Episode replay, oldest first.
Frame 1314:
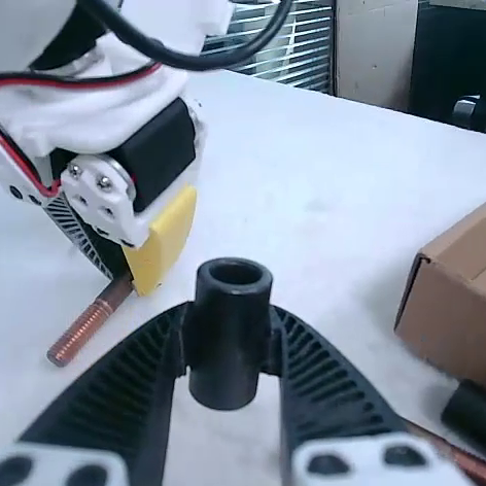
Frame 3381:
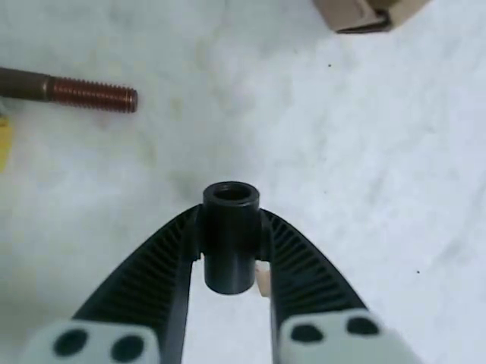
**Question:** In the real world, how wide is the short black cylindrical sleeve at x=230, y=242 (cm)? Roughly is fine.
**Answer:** 2 cm

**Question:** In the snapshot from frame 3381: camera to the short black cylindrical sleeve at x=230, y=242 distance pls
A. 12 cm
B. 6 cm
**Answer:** A.

